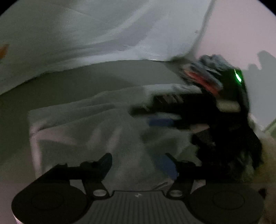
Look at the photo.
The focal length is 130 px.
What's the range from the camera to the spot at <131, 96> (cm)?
~35 cm
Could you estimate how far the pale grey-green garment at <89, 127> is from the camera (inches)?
~10 in
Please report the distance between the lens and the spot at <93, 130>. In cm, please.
~25 cm
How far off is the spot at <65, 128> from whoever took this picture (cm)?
~23 cm
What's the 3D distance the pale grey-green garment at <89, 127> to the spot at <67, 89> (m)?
~0.16 m
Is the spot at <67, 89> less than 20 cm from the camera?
no
